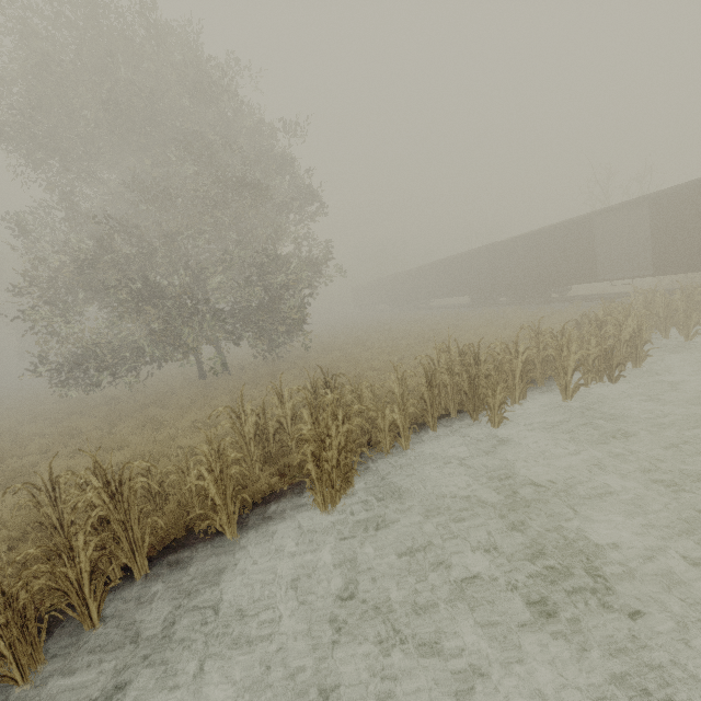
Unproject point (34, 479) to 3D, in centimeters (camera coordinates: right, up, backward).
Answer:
(-820, -334, -909)

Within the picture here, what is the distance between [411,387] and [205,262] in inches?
431

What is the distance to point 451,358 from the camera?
971 centimetres

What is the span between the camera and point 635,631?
362 cm

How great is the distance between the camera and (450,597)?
14.1ft

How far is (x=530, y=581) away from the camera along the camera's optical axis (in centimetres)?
436

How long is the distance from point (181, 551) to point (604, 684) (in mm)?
5652

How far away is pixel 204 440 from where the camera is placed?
930cm

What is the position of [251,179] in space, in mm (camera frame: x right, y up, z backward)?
(-4671, 8077, -16516)

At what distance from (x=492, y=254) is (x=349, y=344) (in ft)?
46.0

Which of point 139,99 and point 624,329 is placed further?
point 139,99

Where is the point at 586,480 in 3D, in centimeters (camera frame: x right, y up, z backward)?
(405, -223, -602)

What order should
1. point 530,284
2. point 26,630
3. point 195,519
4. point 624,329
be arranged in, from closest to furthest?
point 26,630 < point 195,519 < point 624,329 < point 530,284

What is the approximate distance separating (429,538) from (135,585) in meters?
4.40

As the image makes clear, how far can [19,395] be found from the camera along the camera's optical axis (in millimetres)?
31281

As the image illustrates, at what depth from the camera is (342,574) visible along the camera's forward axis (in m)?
4.86

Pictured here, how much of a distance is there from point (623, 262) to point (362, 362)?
1720 cm

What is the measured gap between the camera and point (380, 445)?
758 cm

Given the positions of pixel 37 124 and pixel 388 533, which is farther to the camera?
pixel 37 124

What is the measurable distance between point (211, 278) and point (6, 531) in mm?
11700

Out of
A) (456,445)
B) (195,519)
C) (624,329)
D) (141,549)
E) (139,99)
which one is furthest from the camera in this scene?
(139,99)

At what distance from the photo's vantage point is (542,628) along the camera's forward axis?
12.5 feet

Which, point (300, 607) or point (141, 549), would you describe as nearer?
point (300, 607)
